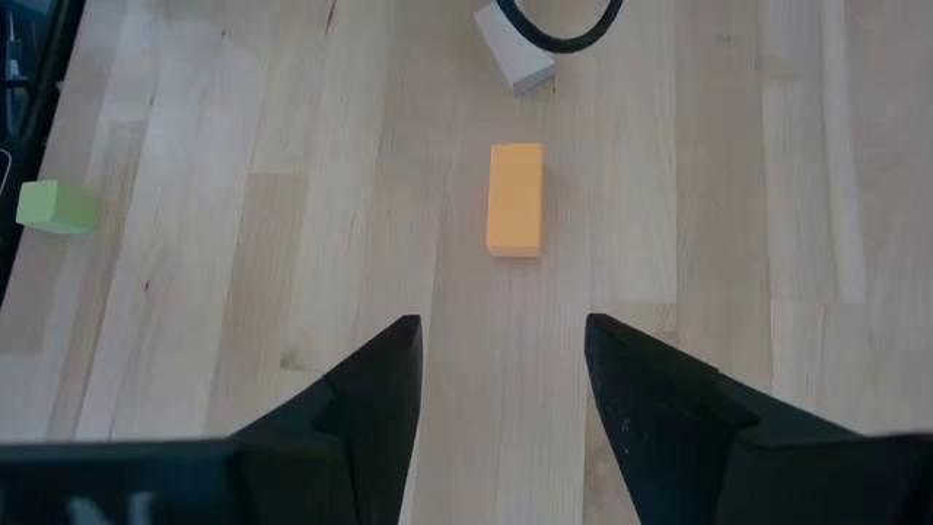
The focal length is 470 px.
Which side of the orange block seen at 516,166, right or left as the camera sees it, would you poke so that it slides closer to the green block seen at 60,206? right
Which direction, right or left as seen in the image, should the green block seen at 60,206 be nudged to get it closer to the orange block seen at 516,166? right
